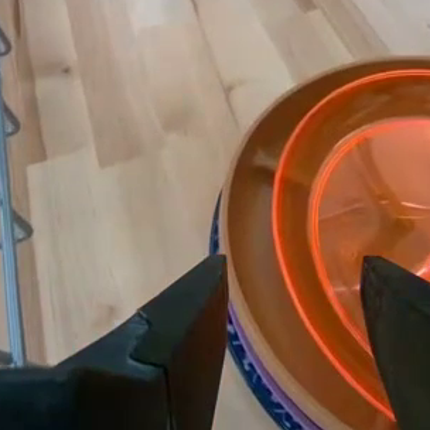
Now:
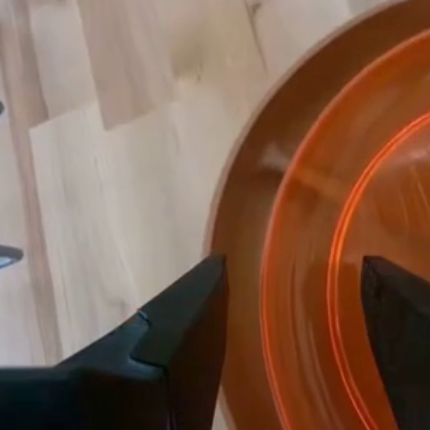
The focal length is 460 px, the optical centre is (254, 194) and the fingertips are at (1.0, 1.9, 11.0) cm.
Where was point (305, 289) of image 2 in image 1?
[298, 246]
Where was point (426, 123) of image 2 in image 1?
[363, 138]
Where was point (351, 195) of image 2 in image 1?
[318, 186]
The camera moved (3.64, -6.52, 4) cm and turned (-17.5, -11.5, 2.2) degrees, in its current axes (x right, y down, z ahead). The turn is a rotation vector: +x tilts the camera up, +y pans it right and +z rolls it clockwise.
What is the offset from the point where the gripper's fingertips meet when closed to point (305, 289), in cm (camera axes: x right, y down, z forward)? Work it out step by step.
Match in image 1: (298, 246)
Lens distortion: small
With the camera's turn undone = (298, 246) rotated by (17.5, 11.5, -2.2) degrees = (396, 99)
Disparity in y = 99 - 289 = -190 px
Pixels from centre = 99 - 194 = -95 px
Depth = (focal length * move down - pixels from centre * move ahead) / disparity = (460 * (-6.52) - (-95) * 4) / (-190) = (-2999.2 - (-380)) / (-190) = -2619.2 / (-190) = 13.8 cm
Right of the camera = (x - centre x) * depth / focal length = (305 - 254) * 13.8 / 460 = 1.5 cm
Down from the camera = (y - centre y) * depth / focal length = (289 - 194) * 13.8 / 460 = 2.9 cm
Offset = (right, down, depth) - fingertips = (1.5, 2.9, 13.8) - (1.0, 1.9, 11.0) = (0.5, 1.0, 2.8) cm
Between the fingers? no
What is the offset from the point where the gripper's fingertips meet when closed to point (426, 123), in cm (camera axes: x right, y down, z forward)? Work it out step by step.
Match in image 1: (363, 138)
Lens distortion: small
With the camera's turn undone = (363, 138) rotated by (17.5, 11.5, -2.2) degrees = (478, -33)
Disparity in y = -33 - 123 = -156 px
Pixels from centre = -33 - 194 = -227 px
Depth = (focal length * move down - pixels from centre * move ahead) / disparity = (460 * (-6.52) - (-227) * 4) / (-156) = (-2999.2 - (-908)) / (-156) = -2091.2 / (-156) = 13.4 cm
Right of the camera = (x - centre x) * depth / focal length = (426 - 254) * 13.4 / 460 = 5.0 cm
Down from the camera = (y - centre y) * depth / focal length = (123 - 194) * 13.4 / 460 = -2.1 cm
Offset = (right, down, depth) - fingertips = (5.0, -2.1, 13.4) - (1.0, 1.9, 11.0) = (4.0, -4.0, 2.4) cm
Between the fingers? no
